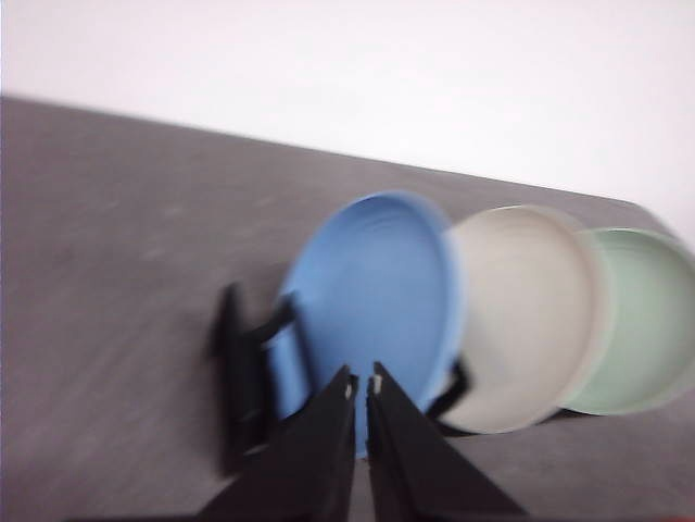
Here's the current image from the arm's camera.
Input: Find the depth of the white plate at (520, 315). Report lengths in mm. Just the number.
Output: 452
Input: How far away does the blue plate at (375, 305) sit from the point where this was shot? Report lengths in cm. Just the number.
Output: 41
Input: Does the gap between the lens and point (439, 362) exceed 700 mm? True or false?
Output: false
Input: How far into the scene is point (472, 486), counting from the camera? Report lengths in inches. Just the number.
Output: 3
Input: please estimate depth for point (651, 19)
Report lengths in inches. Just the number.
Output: 31
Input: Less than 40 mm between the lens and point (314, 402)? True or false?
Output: false
